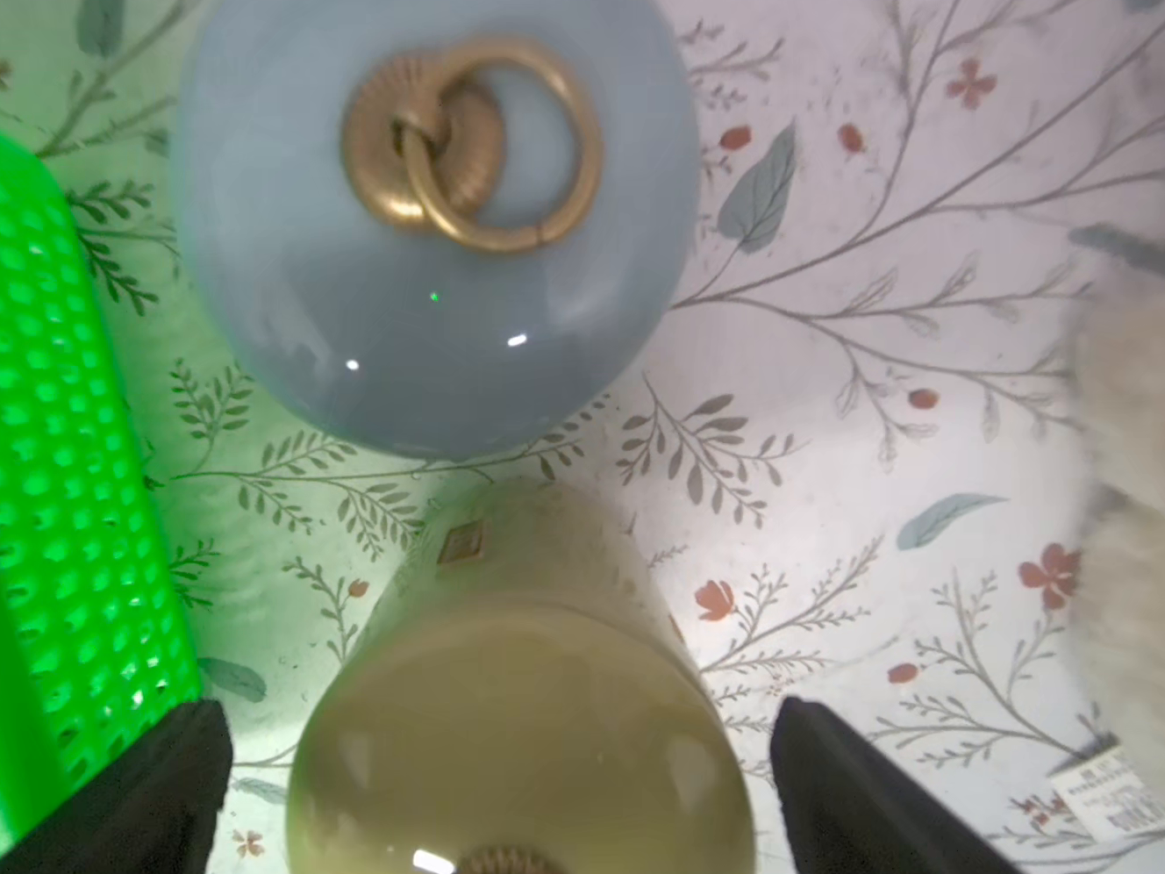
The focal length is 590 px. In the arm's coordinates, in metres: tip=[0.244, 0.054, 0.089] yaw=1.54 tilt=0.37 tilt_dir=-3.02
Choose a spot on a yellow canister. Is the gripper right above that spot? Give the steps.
Yellow canister: pixel (521, 763)
Spot straight below the gripper: (503, 740)
Offset right in the image ≈ 0.004 m
Offset up in the image ≈ 0.002 m
Image right, in the arm's axes = (cos(yaw), sin(yaw)) = (cos(1.54), sin(1.54)) = (0.031, 1.000)
Image up, in the arm's axes = (-sin(yaw), cos(yaw)) = (-1.000, 0.031)
Move = offset right × image right + offset up × image up = 0.004 × (0.031, 1.000) + 0.002 × (-1.000, 0.031) = (-0.002, 0.004) m
Target = tip + move = (0.244, 0.054) + (-0.002, 0.004) = (0.242, 0.058) m
Distance to move = √((-0.002)² + 0.004²) = 0.004 m
Lined up (within 0.02 m)? 0.004 < 0.02, so yes
